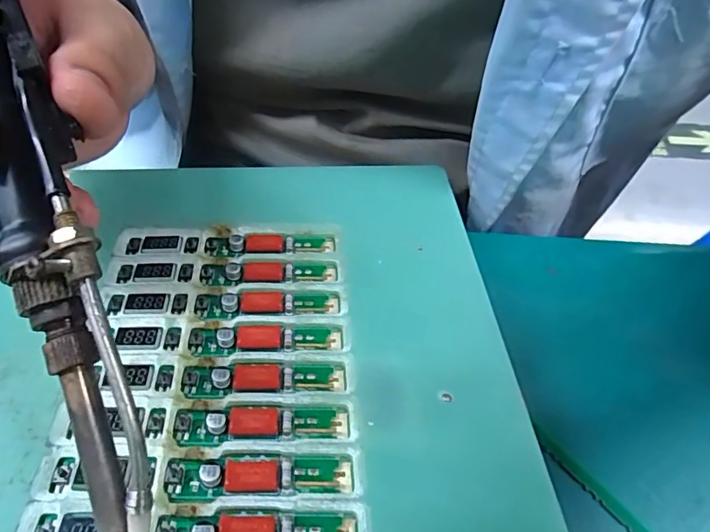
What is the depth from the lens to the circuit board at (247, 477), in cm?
15.5
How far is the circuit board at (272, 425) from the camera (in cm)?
16.6
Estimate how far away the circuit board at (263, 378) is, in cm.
17.8
